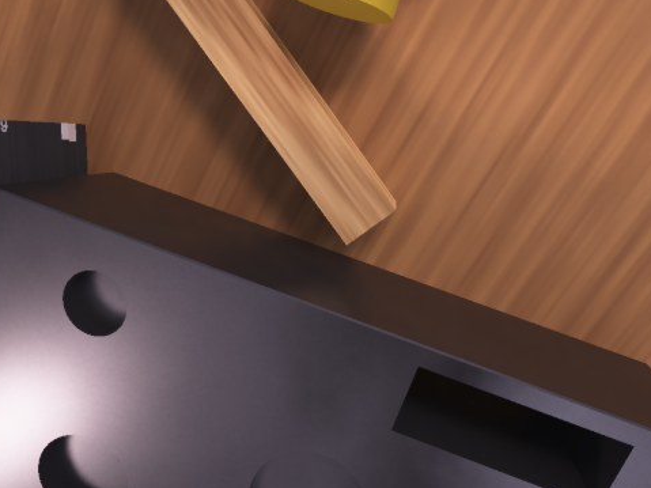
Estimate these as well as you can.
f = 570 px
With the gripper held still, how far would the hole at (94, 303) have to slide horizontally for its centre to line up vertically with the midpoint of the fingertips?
83 mm

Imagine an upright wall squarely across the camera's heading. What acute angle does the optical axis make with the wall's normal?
78 deg

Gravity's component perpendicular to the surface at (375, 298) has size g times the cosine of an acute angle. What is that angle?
90 deg

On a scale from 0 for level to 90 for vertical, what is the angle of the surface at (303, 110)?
0 deg

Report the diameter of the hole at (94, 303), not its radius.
17 mm

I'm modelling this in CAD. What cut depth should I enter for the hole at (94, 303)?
7 mm

